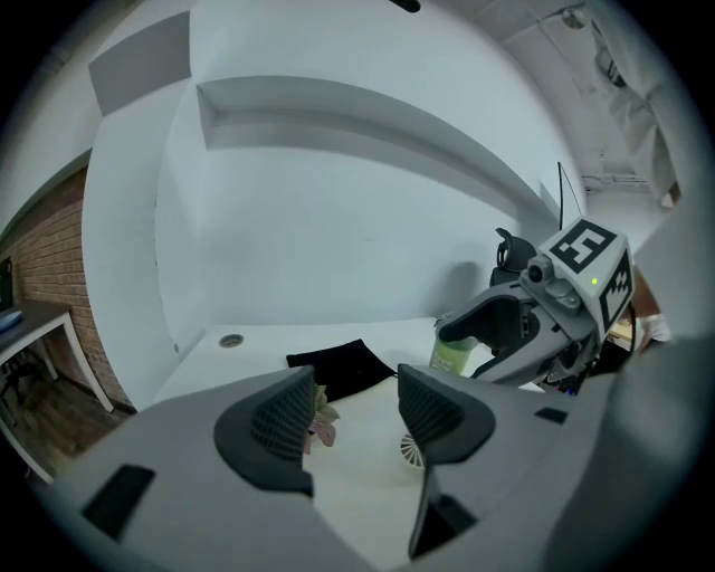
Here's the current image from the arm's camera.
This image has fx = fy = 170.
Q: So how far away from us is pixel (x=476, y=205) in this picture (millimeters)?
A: 706
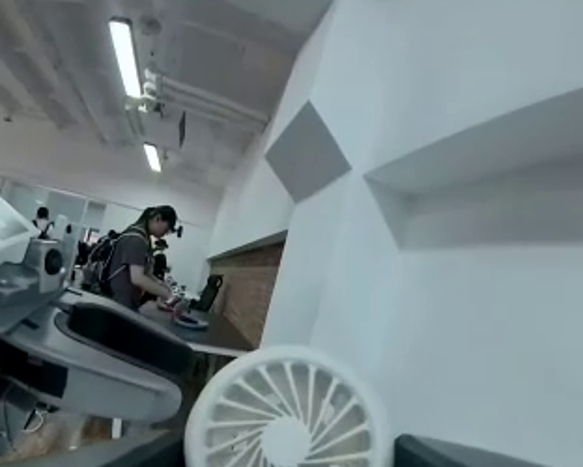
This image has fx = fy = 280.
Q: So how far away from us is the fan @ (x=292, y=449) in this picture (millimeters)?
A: 69
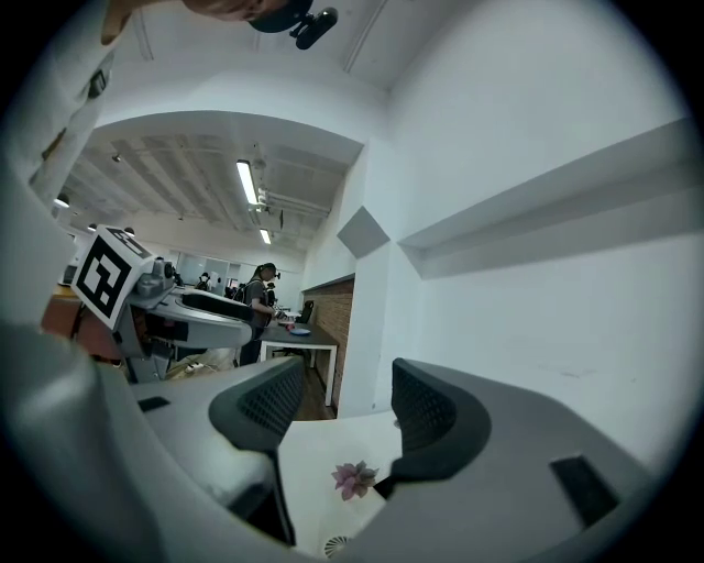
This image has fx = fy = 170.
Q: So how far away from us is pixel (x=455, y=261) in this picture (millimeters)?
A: 588
